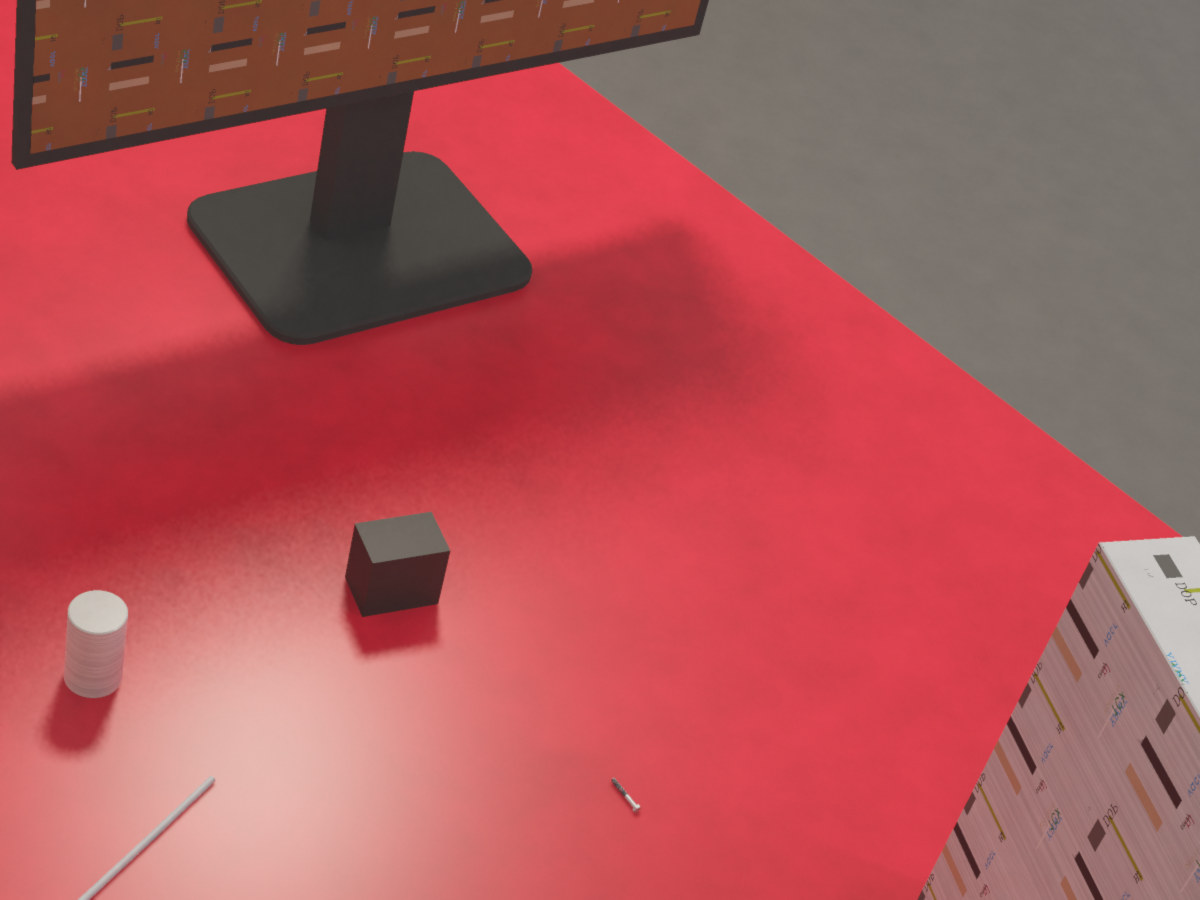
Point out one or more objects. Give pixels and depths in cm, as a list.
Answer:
- monitor (301, 59): 149.1 cm
- block (397, 563): 136.8 cm

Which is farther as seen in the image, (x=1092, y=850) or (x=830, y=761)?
(x=830, y=761)

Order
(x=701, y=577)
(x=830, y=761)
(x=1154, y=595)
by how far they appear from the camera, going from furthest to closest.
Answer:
(x=701, y=577) → (x=830, y=761) → (x=1154, y=595)

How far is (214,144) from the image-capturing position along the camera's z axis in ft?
5.617

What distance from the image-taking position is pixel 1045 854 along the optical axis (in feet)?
3.796

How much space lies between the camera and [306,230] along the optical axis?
64.68 inches

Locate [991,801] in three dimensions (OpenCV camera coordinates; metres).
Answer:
(0.212, 0.190, 1.208)

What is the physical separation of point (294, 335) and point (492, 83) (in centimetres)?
38.9

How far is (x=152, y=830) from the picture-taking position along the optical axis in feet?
4.072

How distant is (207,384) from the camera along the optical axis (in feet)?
4.975

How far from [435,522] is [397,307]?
0.841 ft

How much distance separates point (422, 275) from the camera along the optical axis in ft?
5.356

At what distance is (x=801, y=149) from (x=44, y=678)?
2.227 meters

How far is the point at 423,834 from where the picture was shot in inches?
50.42

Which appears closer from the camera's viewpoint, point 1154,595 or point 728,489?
point 1154,595

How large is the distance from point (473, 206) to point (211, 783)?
58.7 centimetres

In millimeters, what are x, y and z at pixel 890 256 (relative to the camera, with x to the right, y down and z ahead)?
(418, -278, 3207)

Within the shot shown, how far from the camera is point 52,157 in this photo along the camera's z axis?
1.429m
